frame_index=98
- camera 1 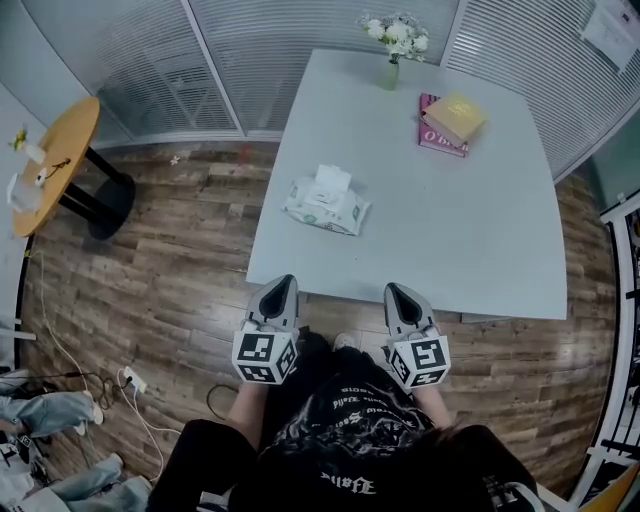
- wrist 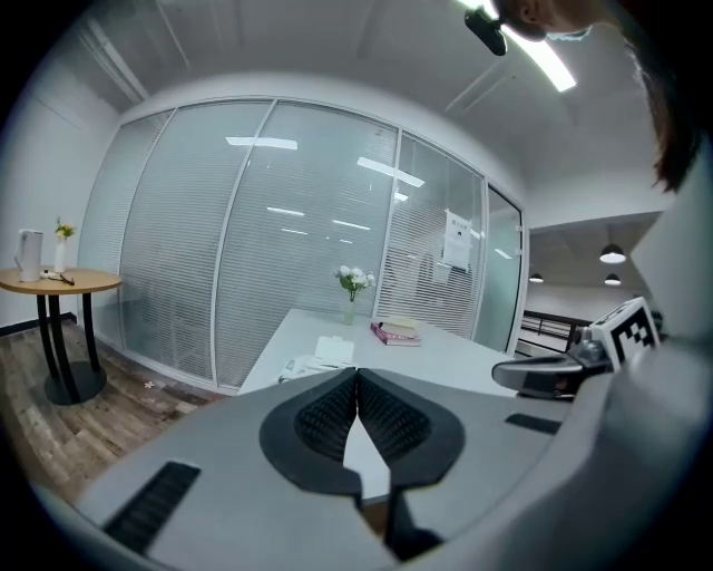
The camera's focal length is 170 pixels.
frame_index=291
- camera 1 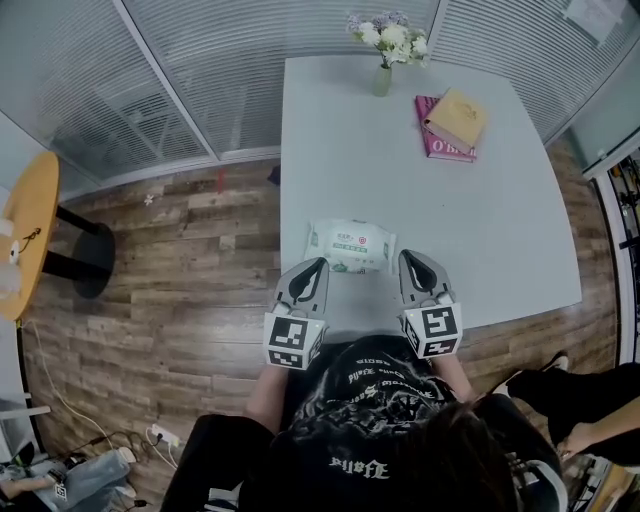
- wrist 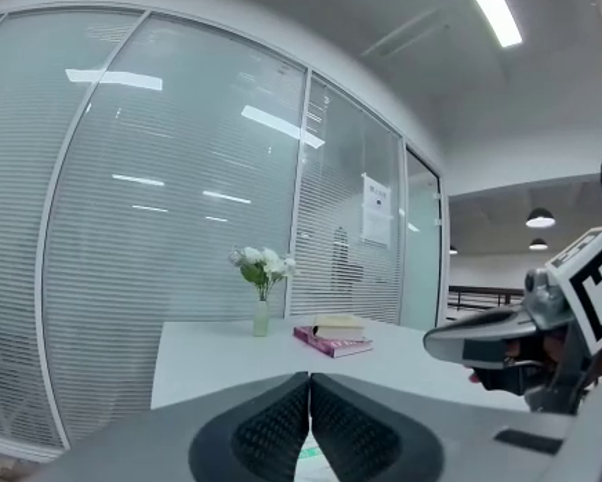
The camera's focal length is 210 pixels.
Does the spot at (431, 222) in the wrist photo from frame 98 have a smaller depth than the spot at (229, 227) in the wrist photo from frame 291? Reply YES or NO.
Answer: NO.
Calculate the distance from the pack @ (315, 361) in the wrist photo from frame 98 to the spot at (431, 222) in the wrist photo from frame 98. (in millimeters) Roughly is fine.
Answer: 1379
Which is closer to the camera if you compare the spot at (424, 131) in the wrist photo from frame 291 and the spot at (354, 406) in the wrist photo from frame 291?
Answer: spot at (354, 406) in the wrist photo from frame 291
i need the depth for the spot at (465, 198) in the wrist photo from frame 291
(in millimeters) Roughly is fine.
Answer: 2397
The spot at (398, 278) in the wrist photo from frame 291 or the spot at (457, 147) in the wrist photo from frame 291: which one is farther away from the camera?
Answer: spot at (457, 147) in the wrist photo from frame 291
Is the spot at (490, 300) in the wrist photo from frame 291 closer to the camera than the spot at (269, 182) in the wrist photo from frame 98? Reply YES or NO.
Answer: NO.
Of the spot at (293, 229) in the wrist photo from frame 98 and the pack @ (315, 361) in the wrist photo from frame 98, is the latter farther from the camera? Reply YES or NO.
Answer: NO.
